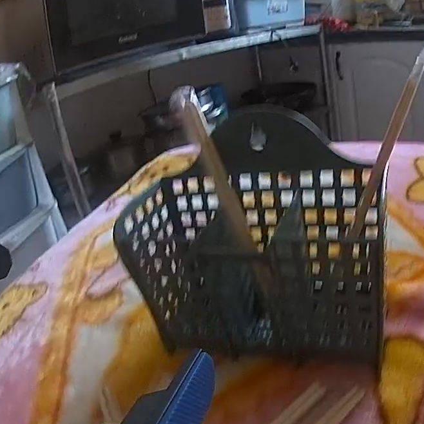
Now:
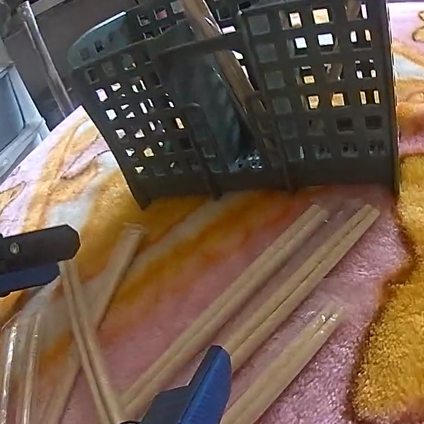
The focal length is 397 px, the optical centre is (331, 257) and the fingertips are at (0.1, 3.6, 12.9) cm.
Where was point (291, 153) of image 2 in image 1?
[300, 339]
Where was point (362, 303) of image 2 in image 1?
out of view
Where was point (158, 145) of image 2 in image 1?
[183, 297]
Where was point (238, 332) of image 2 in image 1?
out of view
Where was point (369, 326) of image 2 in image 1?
out of view
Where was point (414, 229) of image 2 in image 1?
[390, 407]
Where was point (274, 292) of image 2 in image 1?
out of view
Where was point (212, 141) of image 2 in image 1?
[233, 308]
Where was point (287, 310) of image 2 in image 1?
out of view
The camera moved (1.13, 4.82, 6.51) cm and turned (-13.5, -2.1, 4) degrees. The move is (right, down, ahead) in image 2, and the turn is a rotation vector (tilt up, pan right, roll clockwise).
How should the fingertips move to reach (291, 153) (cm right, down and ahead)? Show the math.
Match in image 1: (300, 339)
Lens distortion: small
Without the rotation = (300, 339) rotated by (13.5, 2.1, -4) degrees = (318, 246)
Shift in y = 246 − 153 = 93 px
Pixels from centre = 246 − 257 = -11 px
Depth = (focal length × move down − pixels from centre × move ahead) ÷ shift = (397 × 4.82 − (-11) × 6.51) ÷ 93 = (1913.54 − (-71.61)) ÷ 93 = 1985.15 ÷ 93 = 21.3 cm
Right of the camera ≈ -2.2 cm
Down from the camera ≈ -5.8 cm
From the fingertips = (right, down, depth) − fingertips = (-2.2, -5.8, 21.3) − (0.1, 3.6, 12.9) = (-2.3, -9.4, 8.4) cm
Between the fingers? no
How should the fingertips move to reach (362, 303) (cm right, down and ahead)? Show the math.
Match in image 1: out of view, so can't triangulate
Estimated depth ≈ 16.3 cm
Right of the camera = (x − centre x) × depth ÷ focal length = (362 − 331) × 16.3 ÷ 397 = 1.3 cm
Down from the camera = (y − centre y) × depth ÷ focal length = (303 − 257) × 16.3 ÷ 397 = 1.9 cm
From the fingertips = (right, down, depth) − fingertips = (1.3, 1.9, 16.3) − (0.1, 3.6, 12.9) = (1.2, -1.7, 3.4) cm
Between the fingers? no
